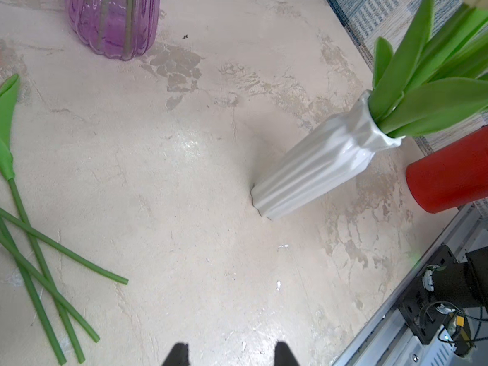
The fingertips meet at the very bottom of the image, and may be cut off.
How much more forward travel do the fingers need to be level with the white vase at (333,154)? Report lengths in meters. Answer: approximately 0.18 meters
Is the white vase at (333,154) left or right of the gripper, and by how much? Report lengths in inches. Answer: right by 4 inches
